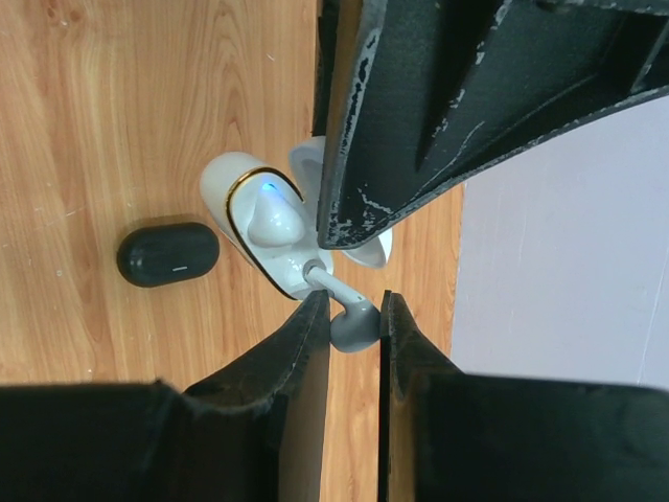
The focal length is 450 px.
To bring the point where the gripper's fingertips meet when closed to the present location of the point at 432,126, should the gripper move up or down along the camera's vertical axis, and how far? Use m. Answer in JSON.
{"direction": "up", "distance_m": 0.046}

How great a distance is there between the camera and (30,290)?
27.0cm

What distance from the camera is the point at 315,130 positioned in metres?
0.132

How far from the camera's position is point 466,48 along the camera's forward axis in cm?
8.4

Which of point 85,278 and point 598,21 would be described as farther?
point 85,278

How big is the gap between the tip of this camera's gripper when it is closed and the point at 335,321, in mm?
37

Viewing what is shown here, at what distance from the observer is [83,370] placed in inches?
11.81

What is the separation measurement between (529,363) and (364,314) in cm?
50.5

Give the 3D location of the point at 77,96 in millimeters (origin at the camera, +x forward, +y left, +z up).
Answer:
(265, 146, 88)

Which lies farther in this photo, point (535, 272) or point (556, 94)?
point (535, 272)

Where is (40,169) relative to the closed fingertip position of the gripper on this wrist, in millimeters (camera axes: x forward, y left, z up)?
(111, 168, 62)

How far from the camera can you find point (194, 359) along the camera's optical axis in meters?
0.355

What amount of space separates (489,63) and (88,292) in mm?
283

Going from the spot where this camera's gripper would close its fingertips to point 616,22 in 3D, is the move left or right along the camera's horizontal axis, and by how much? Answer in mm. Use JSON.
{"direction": "right", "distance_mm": 53}

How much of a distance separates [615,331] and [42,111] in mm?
537

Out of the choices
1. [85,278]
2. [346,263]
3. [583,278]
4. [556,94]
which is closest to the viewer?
[556,94]

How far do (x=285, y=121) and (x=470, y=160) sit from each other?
275 mm

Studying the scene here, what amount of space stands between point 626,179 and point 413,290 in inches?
10.16

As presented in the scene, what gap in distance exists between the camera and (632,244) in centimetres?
43.8

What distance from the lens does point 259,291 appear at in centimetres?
38.3

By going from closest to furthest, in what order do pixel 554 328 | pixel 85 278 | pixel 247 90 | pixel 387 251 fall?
pixel 387 251 → pixel 85 278 → pixel 247 90 → pixel 554 328

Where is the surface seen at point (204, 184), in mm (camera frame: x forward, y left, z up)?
(132, 37, 19)

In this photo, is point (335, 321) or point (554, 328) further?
point (554, 328)

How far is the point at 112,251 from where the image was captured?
0.971ft

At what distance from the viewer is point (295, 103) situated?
0.366 m

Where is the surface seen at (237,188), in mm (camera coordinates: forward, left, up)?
(122, 26, 17)

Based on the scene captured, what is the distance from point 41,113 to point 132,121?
0.047 meters
